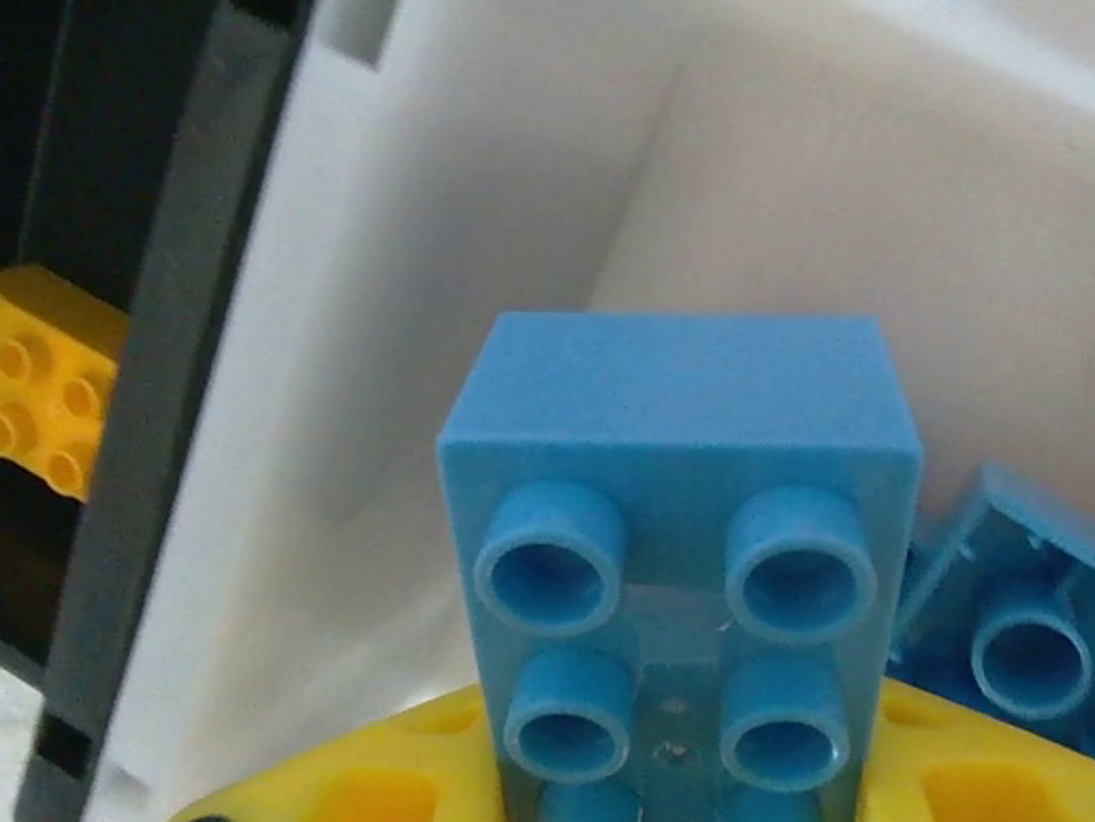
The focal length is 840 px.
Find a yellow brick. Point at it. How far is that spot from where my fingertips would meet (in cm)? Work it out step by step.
Where the fingertips would meet: pixel (677, 725), depth ≈ 9.3 cm
Yellow brick: pixel (45, 385), depth ≈ 15.9 cm
Ahead = object depth − fingertip depth = 15.9 − 9.3 = 6.6 cm
Right of the fingertips ≈ -12.0 cm
Down from the fingertips ≈ -4.0 cm
Distance = √(ahead² + right² + down²) = √(6.6² + (-12.0)² + (-4.0)²) = 14.3 cm
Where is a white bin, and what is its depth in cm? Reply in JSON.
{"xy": [953, 174], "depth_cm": 13.0}
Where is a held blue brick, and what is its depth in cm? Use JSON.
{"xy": [686, 449], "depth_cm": 5.7}
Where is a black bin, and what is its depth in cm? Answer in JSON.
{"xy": [184, 150], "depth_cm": 7.4}
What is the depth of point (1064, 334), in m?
0.13
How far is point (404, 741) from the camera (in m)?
0.07
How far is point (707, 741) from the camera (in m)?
0.07
